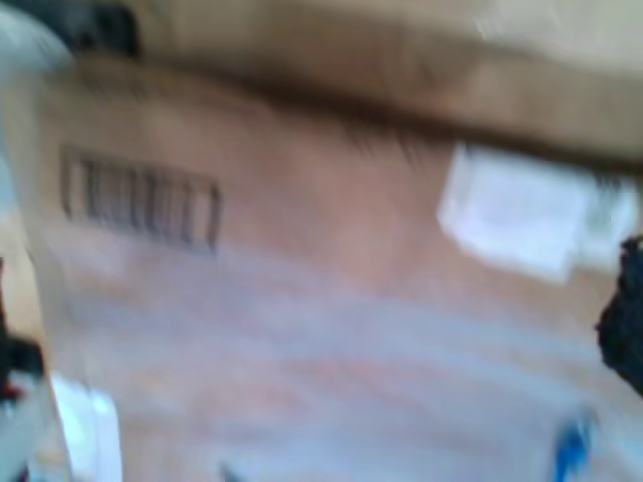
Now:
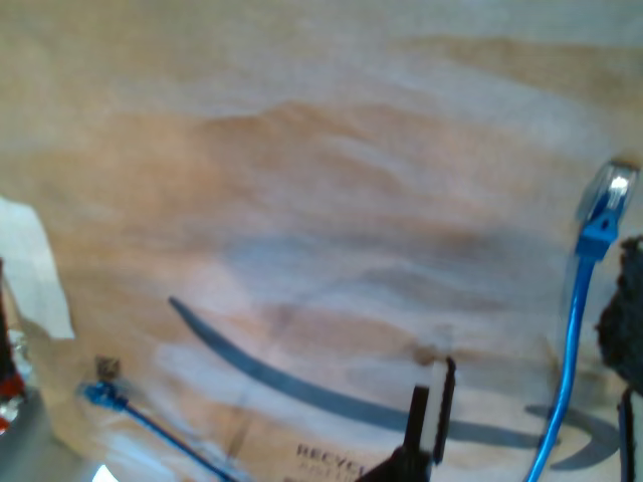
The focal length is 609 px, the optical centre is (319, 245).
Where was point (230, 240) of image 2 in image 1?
[287, 433]
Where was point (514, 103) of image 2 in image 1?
[517, 372]
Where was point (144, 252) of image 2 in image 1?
[208, 436]
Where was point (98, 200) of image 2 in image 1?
[178, 398]
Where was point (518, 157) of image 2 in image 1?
[518, 401]
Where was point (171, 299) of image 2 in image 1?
[224, 471]
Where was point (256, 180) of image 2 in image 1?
[318, 396]
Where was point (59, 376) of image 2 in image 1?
out of view
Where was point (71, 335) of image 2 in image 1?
out of view
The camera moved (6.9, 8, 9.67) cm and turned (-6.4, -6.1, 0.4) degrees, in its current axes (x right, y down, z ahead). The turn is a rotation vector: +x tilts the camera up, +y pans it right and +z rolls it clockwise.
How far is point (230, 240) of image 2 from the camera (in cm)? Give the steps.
Match in image 1: (287, 433)
Lens distortion: small
Without the rotation = (287, 433) rotated by (6.4, 6.1, -0.4) degrees = (353, 361)
Shift in x = 353 - 230 = 123 px
Pixels from centre = 353 - 319 = 34 px
Depth = (focal length * move right - pixels from centre * move ahead) / shift = (609 * 6.9 - 34 * 9.67) / 123 = (4202.1 - 328.78) / 123 = 3873.32 / 123 = 31.5 cm
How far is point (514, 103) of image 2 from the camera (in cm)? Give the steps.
Match in image 1: (517, 372)
Lens distortion: small
Without the rotation = (517, 372) rotated by (6.4, 6.1, -0.4) degrees = (588, 304)
Shift in y = 304 - 103 = 201 px
Pixels from centre = 304 - 245 = 59 px
Depth = (focal length * move down - pixels from centre * move ahead) / shift = (609 * 8 - 59 * 9.67) / 201 = (4872 - 570.53) / 201 = 4301.47 / 201 = 21.4 cm
